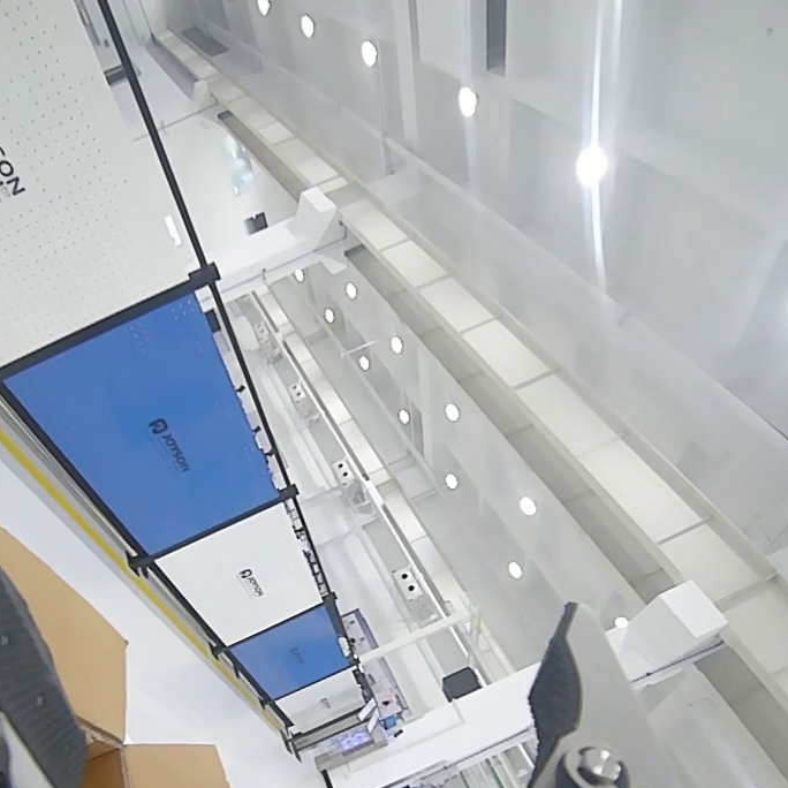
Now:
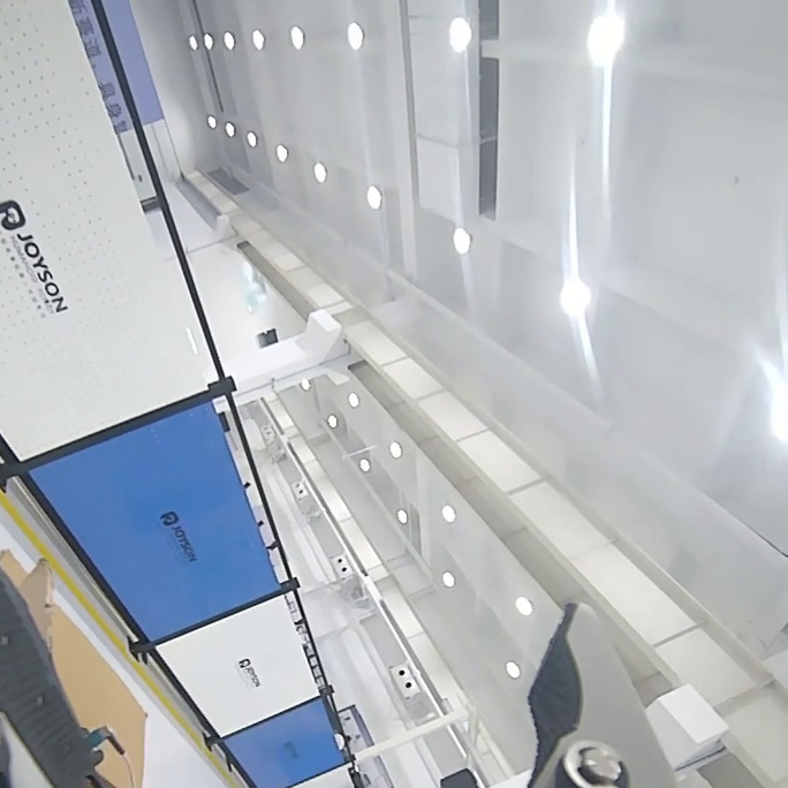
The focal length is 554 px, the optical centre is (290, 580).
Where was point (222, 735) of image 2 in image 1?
[228, 644]
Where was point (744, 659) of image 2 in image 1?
[749, 554]
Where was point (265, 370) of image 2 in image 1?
[255, 260]
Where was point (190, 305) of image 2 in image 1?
[167, 189]
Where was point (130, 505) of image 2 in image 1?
[116, 414]
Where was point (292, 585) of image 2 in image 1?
[290, 493]
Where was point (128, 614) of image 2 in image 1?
[124, 529]
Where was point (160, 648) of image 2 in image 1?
[160, 561]
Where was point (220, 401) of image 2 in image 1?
[205, 295]
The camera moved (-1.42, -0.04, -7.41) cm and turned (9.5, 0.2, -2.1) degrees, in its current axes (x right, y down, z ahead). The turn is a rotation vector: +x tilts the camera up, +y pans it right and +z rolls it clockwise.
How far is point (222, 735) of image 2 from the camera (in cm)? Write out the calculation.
Match in image 1: (228, 644)
Lens distortion: small
Corrected for the turn = (228, 644) rotated by (-9.5, -0.2, 2.1) degrees = (220, 737)
Disparity in x = 220 − 222 = -2 px, too small to triangulate
Estimated depth ≈ 435.2 cm
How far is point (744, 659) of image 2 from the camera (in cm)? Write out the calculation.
Match in image 1: (749, 554)
Lens distortion: too large to triangulate
Estimated depth ≈ 650.8 cm
